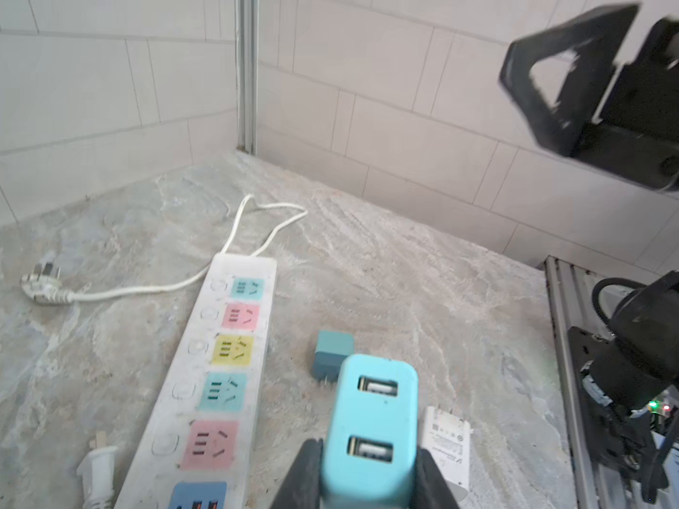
i need the depth for the white charger block located at (446,443)
Report lengths in centimeters.
=> 27.1 centimetres
i need the depth for the point at (244,469)
Report lengths in centimeters.
=> 23.3 centimetres
i need the depth for the point at (128,35)
Report lengths in centimeters.
=> 52.1 centimetres
i need the depth for the point at (105,309)
Report lengths in centimeters.
=> 36.2 centimetres
i need the depth for the point at (25,75)
Report lengths in centimeters.
=> 43.5 centimetres
i need the depth for the point at (619,81)
Report lengths in centimeters.
=> 16.7 centimetres
I need the actual distance from the point at (619,81) to the white charger block located at (446,443), not the on-screen one. Report lengths in centimeters.
=> 27.1 centimetres
